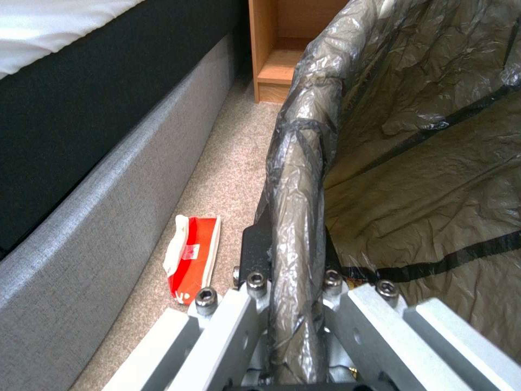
The red packet at (x=189, y=262) is how far from the camera?
[a] 10.3 in
[b] 4.9 in
[c] 21.4 in
[d] 44.6 in
-> c
the red packet at (x=189, y=262) how wide
[a] 18.5 in
[b] 8.6 in
[c] 4.0 in
[d] 40.1 in
-> c
